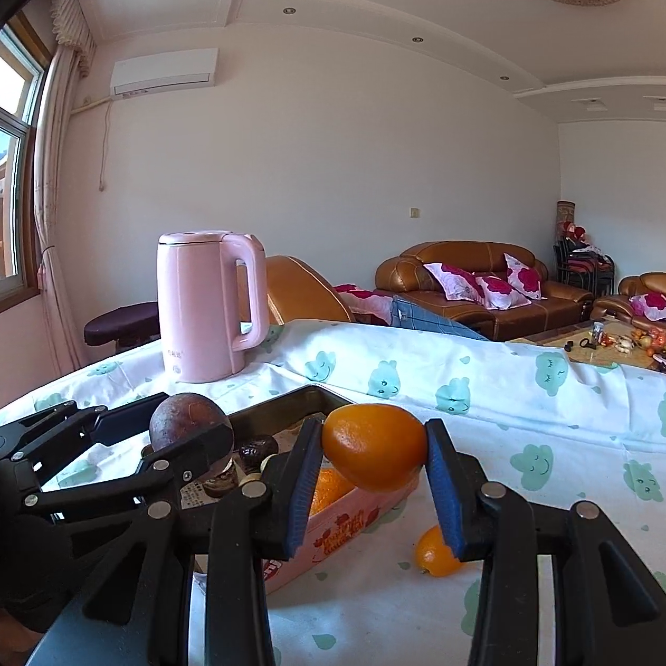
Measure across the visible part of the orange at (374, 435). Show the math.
Actual size ≈ 3.2 cm
Opposite edges: (374, 403), (374, 492)
Size in the image = 492 − 403 = 89 px
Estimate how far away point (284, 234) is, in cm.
218.9
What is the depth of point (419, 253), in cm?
254.9
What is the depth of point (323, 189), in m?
2.221
